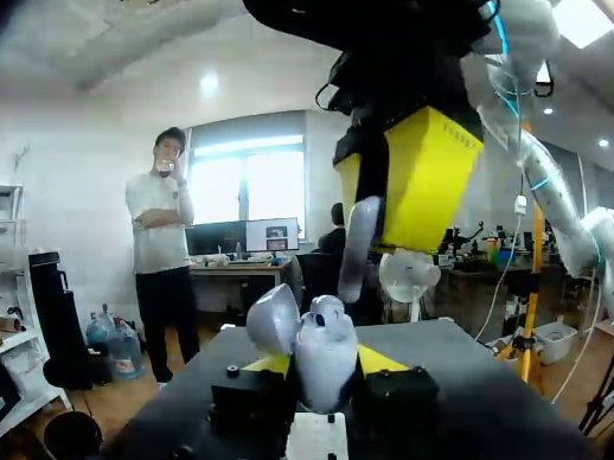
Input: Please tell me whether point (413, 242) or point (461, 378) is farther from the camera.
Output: point (461, 378)
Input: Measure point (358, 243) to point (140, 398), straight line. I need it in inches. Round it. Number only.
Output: 75
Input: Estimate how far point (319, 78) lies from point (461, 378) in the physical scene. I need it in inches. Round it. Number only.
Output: 104
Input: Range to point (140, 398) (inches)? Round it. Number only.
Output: 44
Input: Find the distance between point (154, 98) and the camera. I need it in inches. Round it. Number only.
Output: 83
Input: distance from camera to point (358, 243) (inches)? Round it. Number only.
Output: 3
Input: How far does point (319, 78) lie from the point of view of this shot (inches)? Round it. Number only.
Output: 88
